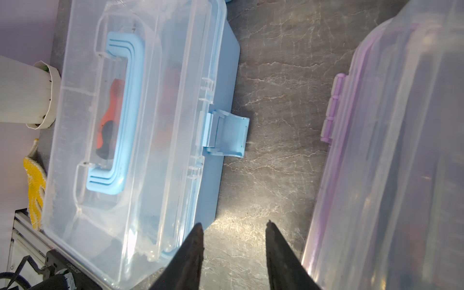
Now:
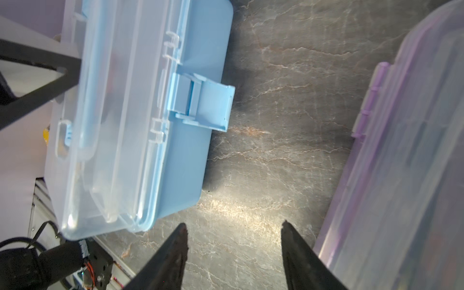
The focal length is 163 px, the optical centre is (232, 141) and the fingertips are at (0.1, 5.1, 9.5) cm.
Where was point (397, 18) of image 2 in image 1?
[353, 32]
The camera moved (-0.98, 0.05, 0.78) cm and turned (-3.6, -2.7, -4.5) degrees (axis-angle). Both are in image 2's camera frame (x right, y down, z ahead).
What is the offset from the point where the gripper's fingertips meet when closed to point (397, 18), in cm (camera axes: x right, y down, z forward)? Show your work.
Match in image 1: (353, 32)
Lens distortion: small, but non-square pixels can throw off triangulation
Estimated depth ≈ 15.9 cm
Right of the camera ≈ 16.3 cm
Down from the camera ≈ -11.3 cm
Offset = (right, down, depth) − fingertips = (16.3, -11.3, 15.9) − (0.1, 5.1, 9.5) = (16.2, -16.4, 6.4) cm
Between the fingers? no
